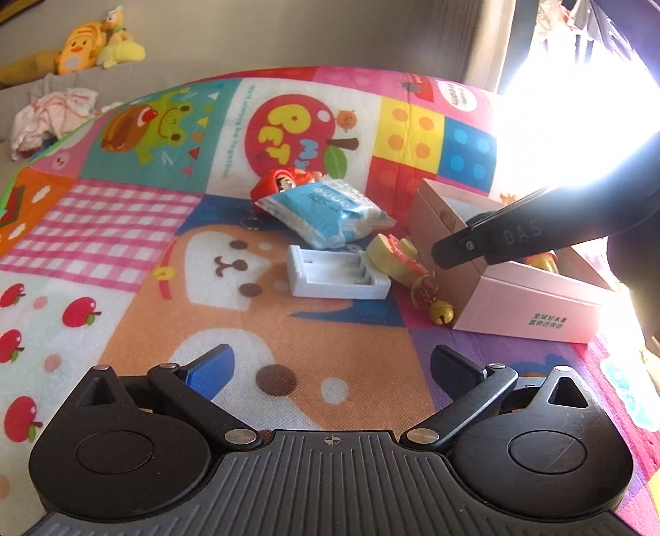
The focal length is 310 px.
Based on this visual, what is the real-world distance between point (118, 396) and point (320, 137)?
37.8cm

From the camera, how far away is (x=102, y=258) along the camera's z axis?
21.1 centimetres

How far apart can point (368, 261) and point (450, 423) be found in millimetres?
196

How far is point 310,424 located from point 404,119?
0.400 metres

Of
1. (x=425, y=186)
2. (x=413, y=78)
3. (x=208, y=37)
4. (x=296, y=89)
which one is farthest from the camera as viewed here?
(x=208, y=37)

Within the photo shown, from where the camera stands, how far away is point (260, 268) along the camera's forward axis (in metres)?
0.249

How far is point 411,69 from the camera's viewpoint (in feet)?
2.974

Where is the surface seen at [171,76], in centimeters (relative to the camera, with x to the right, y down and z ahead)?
(-55.0, -68.1, 80.4)

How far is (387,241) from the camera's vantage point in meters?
0.249

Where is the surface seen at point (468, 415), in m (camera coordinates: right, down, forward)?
(0.036, 0.037, 0.068)

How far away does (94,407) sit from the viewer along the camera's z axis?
5.9cm

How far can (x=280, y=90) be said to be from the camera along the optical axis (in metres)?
0.367

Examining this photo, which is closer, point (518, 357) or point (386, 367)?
point (386, 367)

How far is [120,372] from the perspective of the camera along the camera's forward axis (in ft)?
0.449

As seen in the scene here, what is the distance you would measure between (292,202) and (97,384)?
0.771ft

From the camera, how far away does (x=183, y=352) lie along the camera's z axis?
0.532 ft

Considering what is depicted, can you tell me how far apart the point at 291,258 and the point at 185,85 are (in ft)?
1.199

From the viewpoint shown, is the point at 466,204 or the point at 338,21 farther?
the point at 338,21

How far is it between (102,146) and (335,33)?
1.051 metres

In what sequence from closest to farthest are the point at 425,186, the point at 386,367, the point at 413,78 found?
the point at 386,367
the point at 425,186
the point at 413,78

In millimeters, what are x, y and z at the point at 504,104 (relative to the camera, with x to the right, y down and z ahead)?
(319, -307, 438)

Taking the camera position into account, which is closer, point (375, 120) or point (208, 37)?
point (375, 120)

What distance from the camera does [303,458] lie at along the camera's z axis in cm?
5.5
